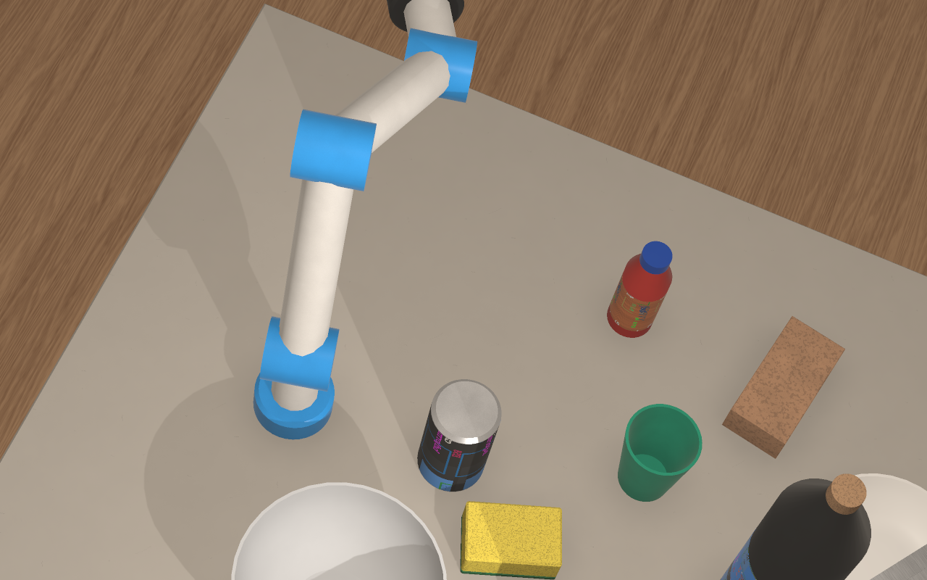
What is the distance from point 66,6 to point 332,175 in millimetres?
1425

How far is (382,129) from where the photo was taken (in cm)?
173.2

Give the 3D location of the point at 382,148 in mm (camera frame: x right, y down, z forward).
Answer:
(-86, -150, 2108)

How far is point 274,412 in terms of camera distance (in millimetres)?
1907

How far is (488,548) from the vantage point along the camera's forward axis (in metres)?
1.867

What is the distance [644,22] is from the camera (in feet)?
10.214

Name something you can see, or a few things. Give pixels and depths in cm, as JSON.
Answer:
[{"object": "cup", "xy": [657, 450], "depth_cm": 196.2}, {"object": "can", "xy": [458, 435], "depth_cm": 182.6}]

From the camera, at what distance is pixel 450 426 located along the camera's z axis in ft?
6.000

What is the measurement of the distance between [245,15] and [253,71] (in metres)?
0.912

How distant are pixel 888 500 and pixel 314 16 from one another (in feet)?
4.577

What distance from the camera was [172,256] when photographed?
79.26 inches

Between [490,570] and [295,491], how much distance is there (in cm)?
20.5

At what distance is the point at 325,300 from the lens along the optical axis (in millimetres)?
1789

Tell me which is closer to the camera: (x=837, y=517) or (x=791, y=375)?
(x=837, y=517)

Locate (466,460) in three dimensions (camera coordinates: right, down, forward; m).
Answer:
(0.003, 0.159, 1.860)

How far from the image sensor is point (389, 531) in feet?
6.107

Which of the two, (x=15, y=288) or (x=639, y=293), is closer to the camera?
(x=639, y=293)

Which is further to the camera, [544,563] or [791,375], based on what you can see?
[791,375]
